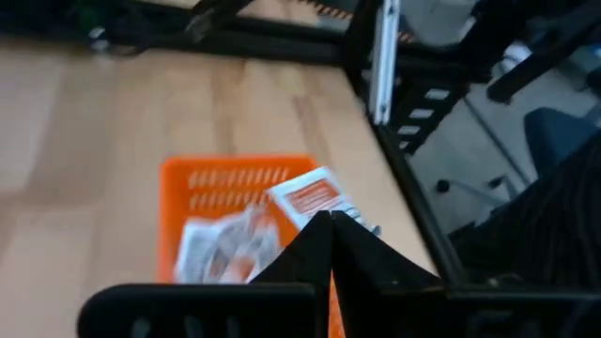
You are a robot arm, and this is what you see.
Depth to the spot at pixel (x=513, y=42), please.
It's about 42.1 centimeters away.
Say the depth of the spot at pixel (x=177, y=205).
The spot at pixel (x=177, y=205) sits about 21.3 centimeters away.
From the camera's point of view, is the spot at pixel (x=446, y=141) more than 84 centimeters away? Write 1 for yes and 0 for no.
1
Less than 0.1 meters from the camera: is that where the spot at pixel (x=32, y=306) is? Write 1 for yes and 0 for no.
0
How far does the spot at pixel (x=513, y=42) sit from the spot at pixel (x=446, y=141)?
They're about 153.9 centimeters apart.
